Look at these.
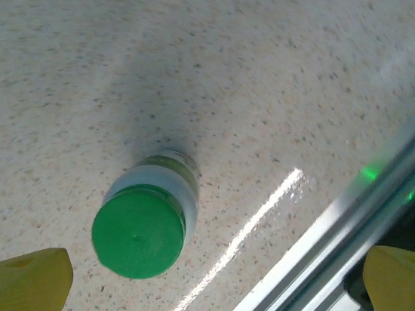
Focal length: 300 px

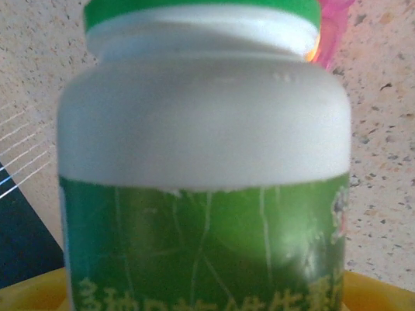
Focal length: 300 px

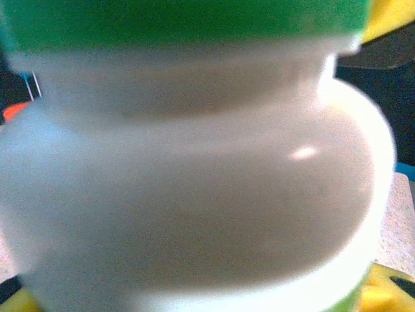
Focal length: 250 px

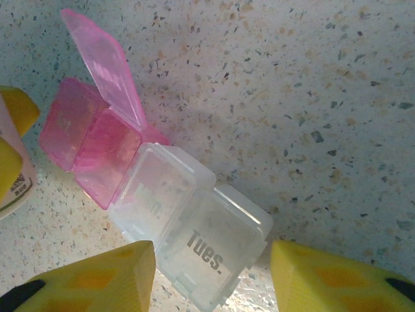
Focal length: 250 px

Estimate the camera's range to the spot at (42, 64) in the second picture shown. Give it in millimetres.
198 mm.

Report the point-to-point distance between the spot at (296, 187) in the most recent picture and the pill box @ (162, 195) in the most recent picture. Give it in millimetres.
51 mm.

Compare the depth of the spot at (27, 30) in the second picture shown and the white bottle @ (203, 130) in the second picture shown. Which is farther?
The spot at (27, 30) in the second picture shown.

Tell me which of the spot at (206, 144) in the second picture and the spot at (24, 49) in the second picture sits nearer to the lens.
The spot at (206, 144) in the second picture.

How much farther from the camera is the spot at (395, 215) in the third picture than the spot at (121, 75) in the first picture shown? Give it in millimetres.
139 mm.

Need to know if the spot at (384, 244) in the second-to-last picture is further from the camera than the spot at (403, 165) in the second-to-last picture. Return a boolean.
False

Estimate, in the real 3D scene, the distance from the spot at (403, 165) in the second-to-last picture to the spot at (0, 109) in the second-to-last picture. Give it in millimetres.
783 mm.

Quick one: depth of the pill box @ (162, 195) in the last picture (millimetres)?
95 mm.

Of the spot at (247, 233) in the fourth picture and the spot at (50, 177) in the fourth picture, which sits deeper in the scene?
The spot at (50, 177) in the fourth picture.

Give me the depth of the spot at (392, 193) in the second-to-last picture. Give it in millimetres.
399 mm.

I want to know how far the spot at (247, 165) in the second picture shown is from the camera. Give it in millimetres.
42 mm.

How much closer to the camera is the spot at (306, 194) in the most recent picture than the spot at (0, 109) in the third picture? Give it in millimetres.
379 mm.

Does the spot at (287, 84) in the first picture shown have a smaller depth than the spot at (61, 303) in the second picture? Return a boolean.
False

